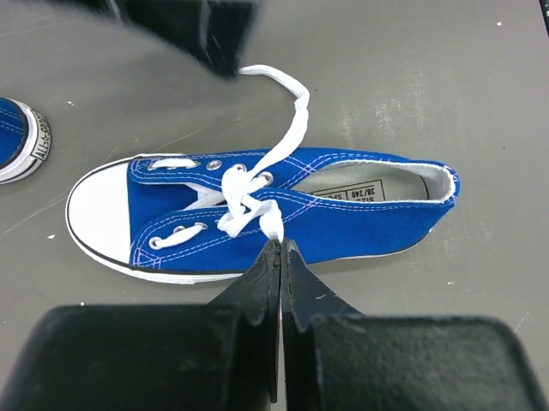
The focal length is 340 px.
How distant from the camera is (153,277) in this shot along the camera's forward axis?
0.760 ft

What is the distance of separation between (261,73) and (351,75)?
70 mm

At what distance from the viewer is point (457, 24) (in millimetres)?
247

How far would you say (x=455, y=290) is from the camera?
0.230m

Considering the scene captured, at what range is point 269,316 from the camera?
0.070 meters

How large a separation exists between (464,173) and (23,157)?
33.2cm

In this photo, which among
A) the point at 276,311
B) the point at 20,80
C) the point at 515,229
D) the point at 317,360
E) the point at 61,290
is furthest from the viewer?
the point at 20,80

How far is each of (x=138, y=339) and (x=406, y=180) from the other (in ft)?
0.685

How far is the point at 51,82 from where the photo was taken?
0.938 ft

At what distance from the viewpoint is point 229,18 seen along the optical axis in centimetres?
17.1

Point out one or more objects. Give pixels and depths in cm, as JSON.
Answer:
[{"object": "shoe", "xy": [359, 214], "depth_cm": 19.6}]

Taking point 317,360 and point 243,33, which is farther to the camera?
point 243,33

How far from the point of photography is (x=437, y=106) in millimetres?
244

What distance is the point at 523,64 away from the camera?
238mm

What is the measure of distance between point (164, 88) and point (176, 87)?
1.0 cm

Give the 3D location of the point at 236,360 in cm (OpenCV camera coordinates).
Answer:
(-0.5, 1.8, 4.0)

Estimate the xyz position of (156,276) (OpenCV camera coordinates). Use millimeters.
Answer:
(-84, 48, 229)

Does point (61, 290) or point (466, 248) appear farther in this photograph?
point (61, 290)
